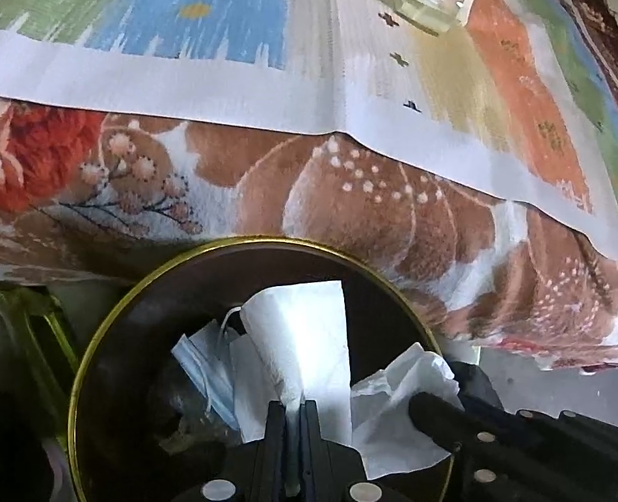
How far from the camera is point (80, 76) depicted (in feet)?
0.571

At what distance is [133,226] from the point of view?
0.686 ft

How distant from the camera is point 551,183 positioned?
0.300 metres

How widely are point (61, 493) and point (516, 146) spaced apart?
1.788 feet

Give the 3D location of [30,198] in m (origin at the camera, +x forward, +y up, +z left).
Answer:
(0.179, 0.035, 0.150)

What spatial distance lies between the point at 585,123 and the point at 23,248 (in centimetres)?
60.2

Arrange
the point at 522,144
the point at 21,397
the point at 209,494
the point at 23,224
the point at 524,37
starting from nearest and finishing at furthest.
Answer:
the point at 209,494
the point at 23,224
the point at 522,144
the point at 21,397
the point at 524,37

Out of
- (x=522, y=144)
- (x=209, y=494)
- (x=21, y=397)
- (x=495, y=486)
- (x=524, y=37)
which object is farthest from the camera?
(x=524, y=37)

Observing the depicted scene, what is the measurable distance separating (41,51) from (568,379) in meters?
1.412

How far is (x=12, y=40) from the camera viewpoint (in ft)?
0.519

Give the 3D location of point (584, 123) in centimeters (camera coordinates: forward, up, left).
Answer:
(40.0, 17.6, -34.4)

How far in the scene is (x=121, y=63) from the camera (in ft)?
0.612

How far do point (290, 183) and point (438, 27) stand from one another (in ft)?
0.745

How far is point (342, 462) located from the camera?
0.276ft

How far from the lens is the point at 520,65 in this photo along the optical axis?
378mm

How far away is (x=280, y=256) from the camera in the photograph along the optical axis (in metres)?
0.244

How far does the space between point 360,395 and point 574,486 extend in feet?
0.336

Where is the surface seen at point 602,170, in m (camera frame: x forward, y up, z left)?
(0.372, 0.111, -0.341)

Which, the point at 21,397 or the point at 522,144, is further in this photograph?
the point at 21,397

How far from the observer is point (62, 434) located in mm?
361

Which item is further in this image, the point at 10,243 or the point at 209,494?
the point at 10,243

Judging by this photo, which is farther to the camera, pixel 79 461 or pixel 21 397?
pixel 21 397

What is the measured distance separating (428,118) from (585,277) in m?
0.209
